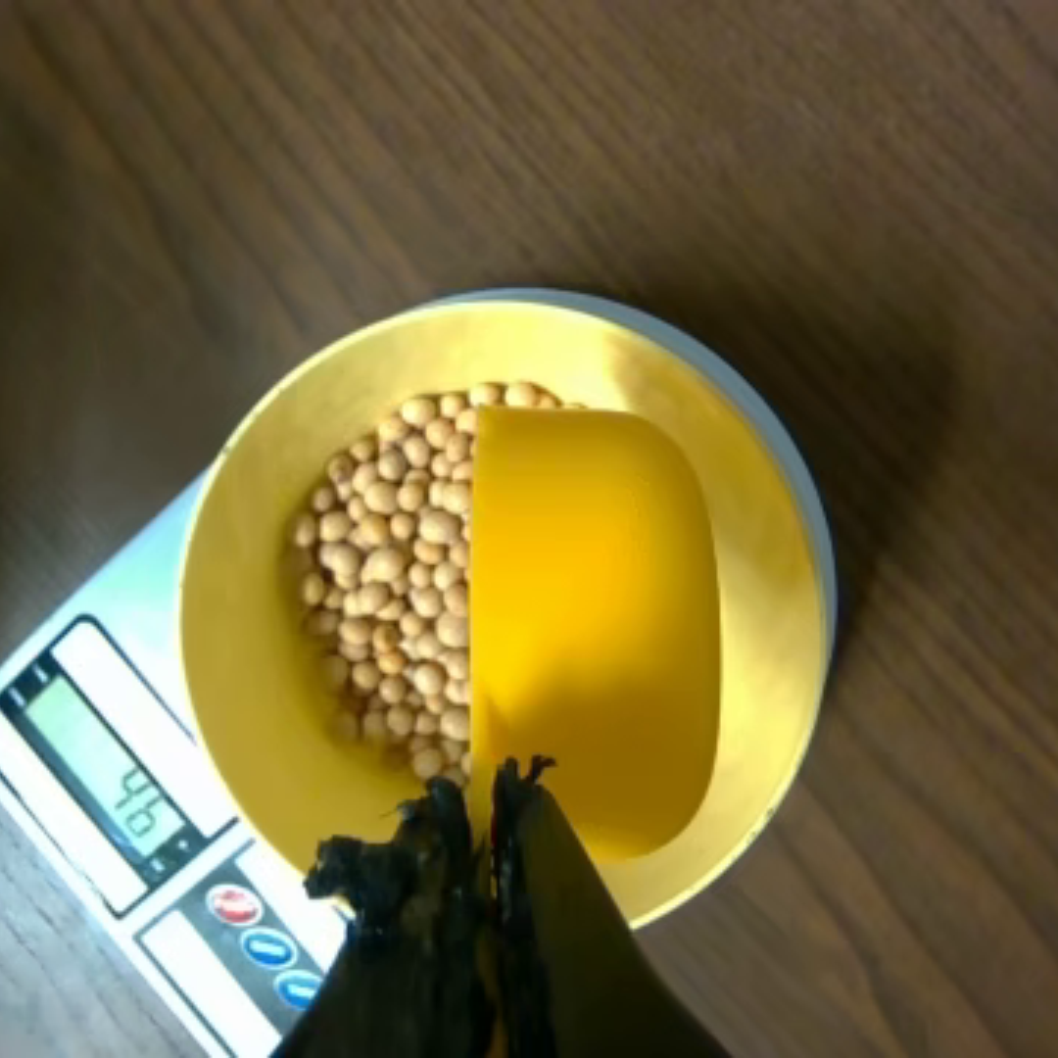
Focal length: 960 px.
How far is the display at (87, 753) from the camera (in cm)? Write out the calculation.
Physical size: about 5.2 cm
Opposite edges: (36, 693), (164, 843)
Size in pixels = sqrt((164 - 36)^2 + (843 - 693)^2) = 197 px
Distance = focal length * physical size / size in pixels = 960 * 5.2 / 197 = 25.3 cm
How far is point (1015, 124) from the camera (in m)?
0.234
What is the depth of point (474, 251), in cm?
25.1
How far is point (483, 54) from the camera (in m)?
0.248
